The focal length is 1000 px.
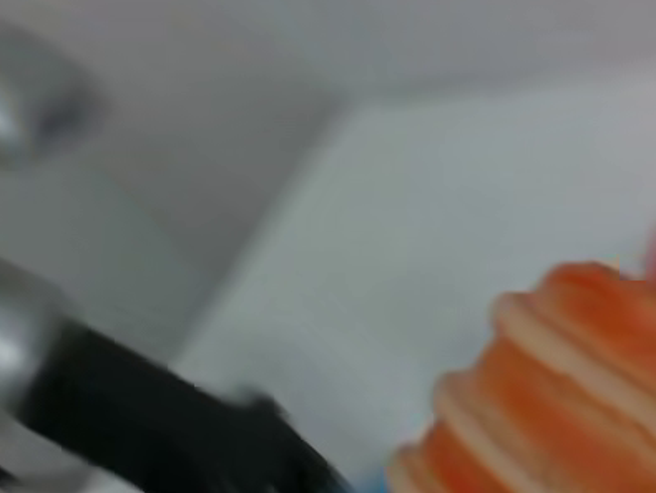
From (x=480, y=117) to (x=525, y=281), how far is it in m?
0.205

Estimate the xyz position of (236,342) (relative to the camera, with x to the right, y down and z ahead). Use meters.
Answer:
(-0.076, 0.080, 0.831)

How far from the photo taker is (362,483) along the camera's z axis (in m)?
0.595

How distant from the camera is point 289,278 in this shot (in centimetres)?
84.3

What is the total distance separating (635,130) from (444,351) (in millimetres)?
180

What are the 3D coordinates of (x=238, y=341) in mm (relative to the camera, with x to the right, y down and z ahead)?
(-74, 79, 831)

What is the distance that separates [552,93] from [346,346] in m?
0.232

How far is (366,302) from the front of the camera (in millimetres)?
730

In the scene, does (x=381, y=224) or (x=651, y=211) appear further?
(x=381, y=224)

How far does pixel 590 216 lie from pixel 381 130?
1.052ft

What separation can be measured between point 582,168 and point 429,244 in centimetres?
12.5

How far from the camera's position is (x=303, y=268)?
32.95 inches

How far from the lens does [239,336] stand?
83.6 cm

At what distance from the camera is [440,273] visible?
2.252ft

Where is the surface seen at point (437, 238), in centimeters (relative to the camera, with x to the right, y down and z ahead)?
(7.8, -0.6, 71.8)

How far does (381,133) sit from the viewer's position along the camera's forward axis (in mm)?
894

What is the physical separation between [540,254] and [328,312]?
195 millimetres

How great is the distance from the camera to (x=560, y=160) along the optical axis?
26.36 inches

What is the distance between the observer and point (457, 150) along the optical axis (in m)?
0.779
